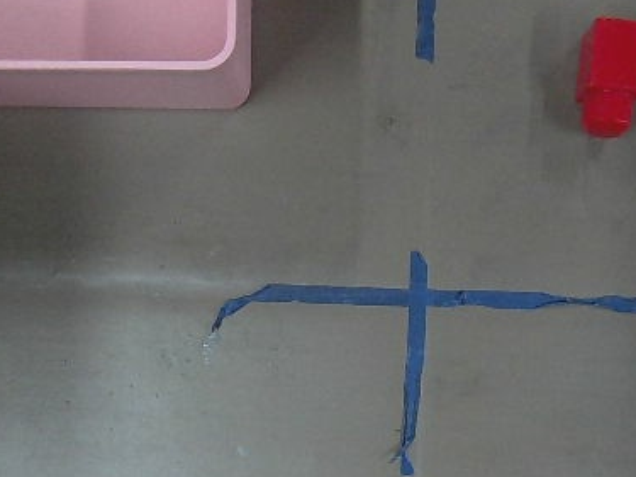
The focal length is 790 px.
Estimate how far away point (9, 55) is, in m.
0.449
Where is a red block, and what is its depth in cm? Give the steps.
Location: (618, 44)
Opposite edges: (607, 136), (620, 19)
Apparent size = √((620 - 607)² + (136 - 19)²) = 118 px
Physical size ≈ 6.0 cm
Distance from the camera = focal length × physical size / apparent size = 790 × 6.0 / 118 = 40.2 cm
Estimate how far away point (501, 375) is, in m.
0.452
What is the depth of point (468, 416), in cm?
45.3
